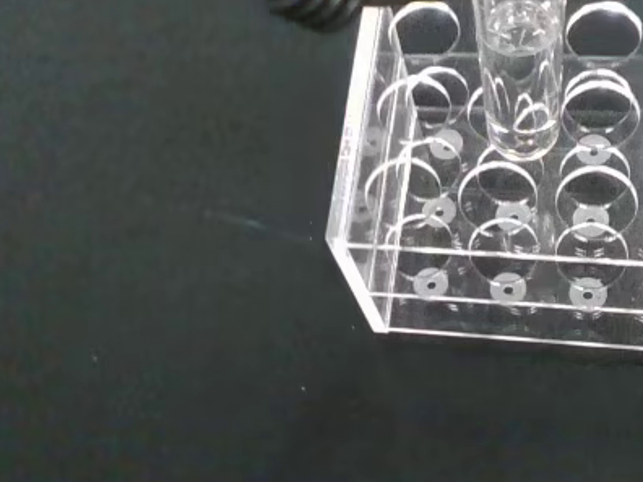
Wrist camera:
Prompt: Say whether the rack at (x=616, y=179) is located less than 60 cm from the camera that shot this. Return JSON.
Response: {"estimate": true}

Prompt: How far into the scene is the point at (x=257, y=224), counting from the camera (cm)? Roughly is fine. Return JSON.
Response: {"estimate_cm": 34}

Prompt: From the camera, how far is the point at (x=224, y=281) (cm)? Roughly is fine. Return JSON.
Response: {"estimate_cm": 33}

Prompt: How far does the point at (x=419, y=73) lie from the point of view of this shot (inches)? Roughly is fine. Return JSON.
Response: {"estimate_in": 13}

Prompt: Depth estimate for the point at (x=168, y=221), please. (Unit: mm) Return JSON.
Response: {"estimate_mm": 343}

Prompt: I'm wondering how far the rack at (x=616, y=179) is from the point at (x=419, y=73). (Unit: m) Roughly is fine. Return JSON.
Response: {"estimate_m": 0.07}

